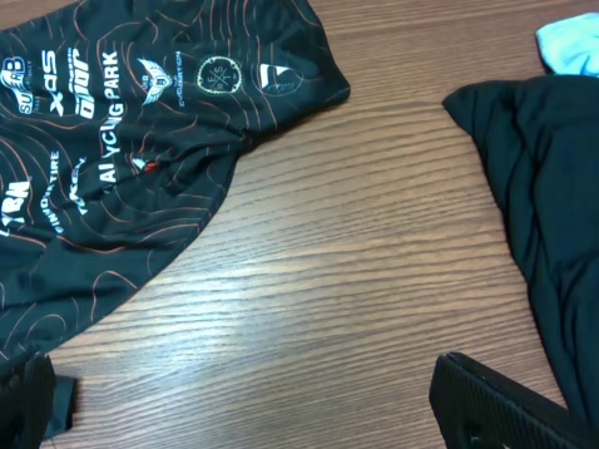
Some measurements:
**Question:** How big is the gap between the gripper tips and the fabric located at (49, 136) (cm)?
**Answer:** 32.4

